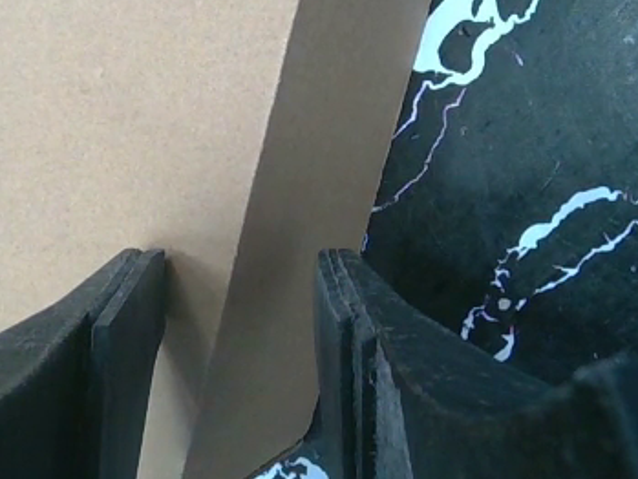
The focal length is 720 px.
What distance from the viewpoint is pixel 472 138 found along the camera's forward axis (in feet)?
0.57

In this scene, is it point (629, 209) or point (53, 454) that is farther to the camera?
point (629, 209)

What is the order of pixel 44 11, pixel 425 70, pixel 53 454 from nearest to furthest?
pixel 53 454 → pixel 44 11 → pixel 425 70

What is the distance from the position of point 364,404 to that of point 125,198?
7.0 centimetres

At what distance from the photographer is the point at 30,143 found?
0.16m

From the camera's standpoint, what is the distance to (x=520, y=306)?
0.17 meters

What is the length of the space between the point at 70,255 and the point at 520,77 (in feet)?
0.36

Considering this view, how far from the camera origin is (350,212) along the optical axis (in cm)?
17.6

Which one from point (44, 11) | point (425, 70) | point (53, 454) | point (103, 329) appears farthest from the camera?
point (425, 70)

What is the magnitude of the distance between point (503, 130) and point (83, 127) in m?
0.10

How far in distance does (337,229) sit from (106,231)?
0.05 meters

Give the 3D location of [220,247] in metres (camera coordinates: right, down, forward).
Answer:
(-0.019, 0.001, 0.139)

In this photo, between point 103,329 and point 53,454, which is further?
point 103,329

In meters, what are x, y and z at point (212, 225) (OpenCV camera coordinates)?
(-0.021, -0.003, 0.140)

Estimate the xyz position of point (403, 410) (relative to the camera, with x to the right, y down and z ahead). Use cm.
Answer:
(0.9, 1.9, 8.3)

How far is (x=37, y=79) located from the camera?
157 mm

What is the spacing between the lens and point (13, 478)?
6.5 cm

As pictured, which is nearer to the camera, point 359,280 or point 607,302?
point 359,280

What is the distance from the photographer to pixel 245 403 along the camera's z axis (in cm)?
16.2

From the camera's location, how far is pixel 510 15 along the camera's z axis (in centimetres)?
16.7

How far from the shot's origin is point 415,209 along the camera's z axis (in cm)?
18.3

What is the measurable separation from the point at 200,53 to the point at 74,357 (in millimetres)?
70

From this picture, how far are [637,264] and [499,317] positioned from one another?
33mm
